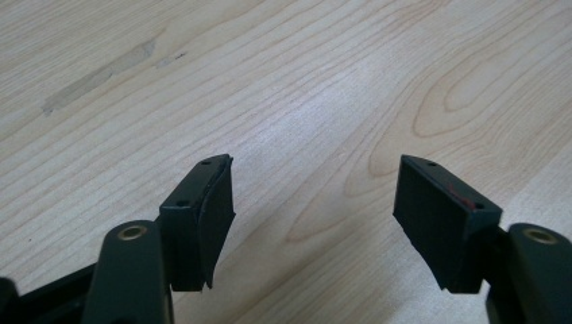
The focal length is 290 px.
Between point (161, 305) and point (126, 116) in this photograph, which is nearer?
point (161, 305)

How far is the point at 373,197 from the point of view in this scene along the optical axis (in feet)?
0.406

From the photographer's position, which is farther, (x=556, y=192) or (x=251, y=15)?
(x=251, y=15)

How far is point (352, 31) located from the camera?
0.155m

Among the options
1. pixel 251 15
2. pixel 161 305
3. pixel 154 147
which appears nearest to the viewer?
pixel 161 305

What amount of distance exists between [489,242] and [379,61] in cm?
10.7

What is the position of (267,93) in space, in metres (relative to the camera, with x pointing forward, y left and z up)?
(0.142, 0.009, 0.033)

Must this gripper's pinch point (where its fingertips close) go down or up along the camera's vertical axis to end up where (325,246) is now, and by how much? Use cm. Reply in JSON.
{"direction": "down", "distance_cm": 2.6}

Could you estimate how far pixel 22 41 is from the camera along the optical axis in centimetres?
15.3

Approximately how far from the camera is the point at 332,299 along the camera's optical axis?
0.110 meters

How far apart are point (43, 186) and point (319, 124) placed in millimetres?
124

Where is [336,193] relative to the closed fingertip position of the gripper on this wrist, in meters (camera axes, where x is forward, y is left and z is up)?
(0.011, -0.012, -0.006)

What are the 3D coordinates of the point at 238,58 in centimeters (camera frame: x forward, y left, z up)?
(14.9, 2.5, 5.3)

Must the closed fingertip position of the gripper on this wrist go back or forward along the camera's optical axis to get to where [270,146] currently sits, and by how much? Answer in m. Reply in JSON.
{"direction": "forward", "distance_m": 0.019}

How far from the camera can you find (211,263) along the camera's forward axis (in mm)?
76

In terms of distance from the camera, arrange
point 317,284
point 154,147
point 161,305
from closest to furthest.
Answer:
point 161,305 < point 317,284 < point 154,147

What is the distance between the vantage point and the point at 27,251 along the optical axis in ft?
0.381

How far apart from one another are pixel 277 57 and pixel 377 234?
9.7cm

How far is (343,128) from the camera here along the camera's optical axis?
5.32 inches

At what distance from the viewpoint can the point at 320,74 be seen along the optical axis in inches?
5.73

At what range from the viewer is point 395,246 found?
0.117 metres

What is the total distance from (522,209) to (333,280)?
0.280ft

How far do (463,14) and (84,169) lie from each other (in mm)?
207

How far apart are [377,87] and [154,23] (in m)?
0.123

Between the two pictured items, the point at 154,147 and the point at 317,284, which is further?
the point at 154,147

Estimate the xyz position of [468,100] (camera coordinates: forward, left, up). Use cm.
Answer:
(14.0, -8.8, 3.0)

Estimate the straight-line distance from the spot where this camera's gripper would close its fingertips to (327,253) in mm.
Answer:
29
